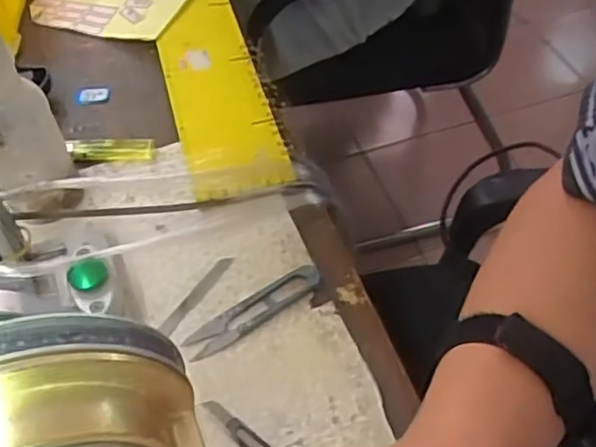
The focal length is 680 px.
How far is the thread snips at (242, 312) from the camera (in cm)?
45.9
